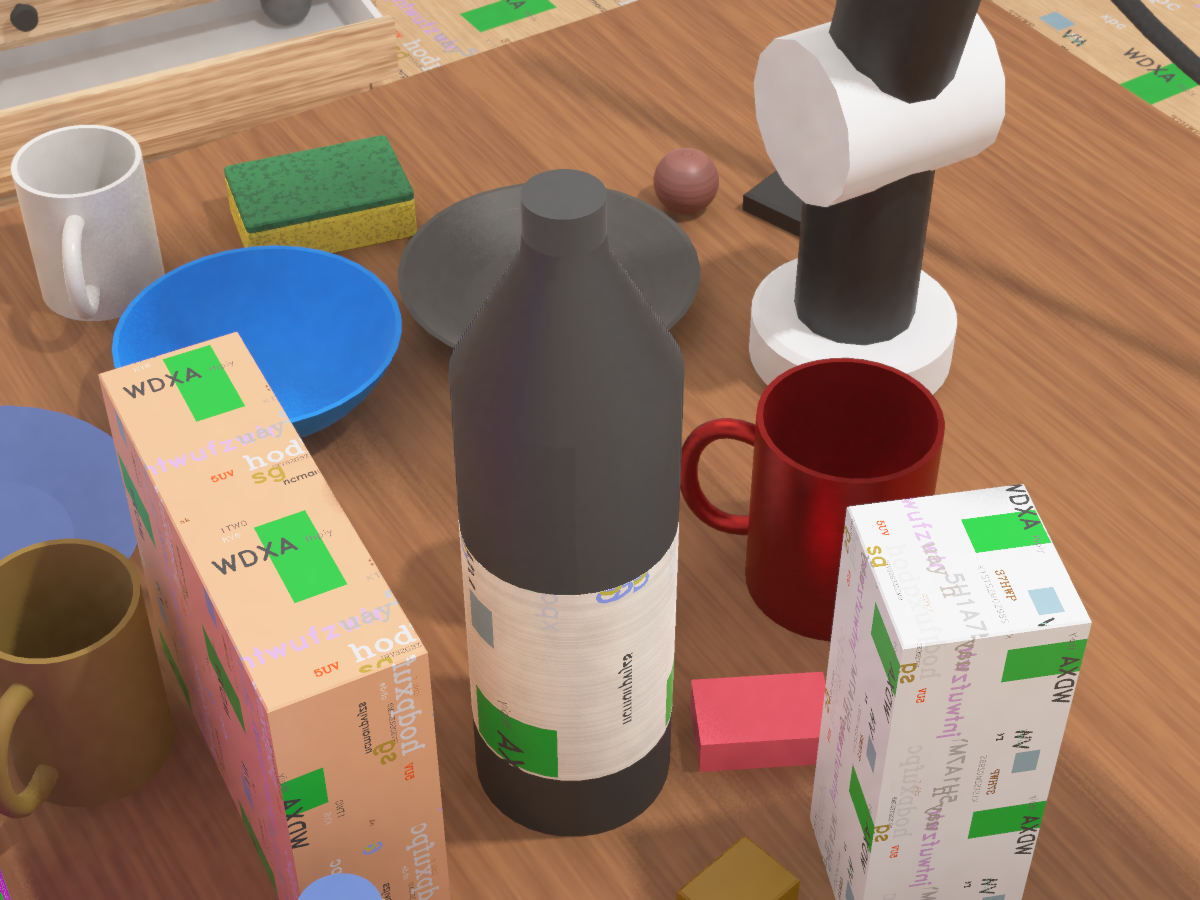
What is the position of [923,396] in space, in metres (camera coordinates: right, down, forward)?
(0.151, -0.025, 0.910)

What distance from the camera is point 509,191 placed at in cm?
116.7

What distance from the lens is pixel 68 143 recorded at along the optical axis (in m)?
1.110

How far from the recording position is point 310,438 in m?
1.042

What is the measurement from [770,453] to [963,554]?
18.6 cm

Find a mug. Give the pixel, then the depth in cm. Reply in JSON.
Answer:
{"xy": [807, 505], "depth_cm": 88.1}

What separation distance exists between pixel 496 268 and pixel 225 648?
458 millimetres

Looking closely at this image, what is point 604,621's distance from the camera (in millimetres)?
761

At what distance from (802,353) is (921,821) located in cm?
34.9

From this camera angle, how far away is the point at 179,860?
2.771ft

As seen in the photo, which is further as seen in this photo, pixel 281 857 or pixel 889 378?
pixel 889 378

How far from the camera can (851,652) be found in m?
0.749

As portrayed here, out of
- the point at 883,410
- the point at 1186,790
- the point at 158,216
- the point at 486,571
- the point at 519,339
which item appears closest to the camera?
the point at 519,339

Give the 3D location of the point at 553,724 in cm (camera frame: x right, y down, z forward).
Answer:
(-1.9, 11.3, 80.1)

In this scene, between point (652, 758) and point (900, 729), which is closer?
point (900, 729)

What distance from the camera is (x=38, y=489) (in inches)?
39.68

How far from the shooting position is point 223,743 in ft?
2.731

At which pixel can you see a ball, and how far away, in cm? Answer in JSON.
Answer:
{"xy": [686, 180], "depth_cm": 116.1}

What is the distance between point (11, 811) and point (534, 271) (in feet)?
1.103
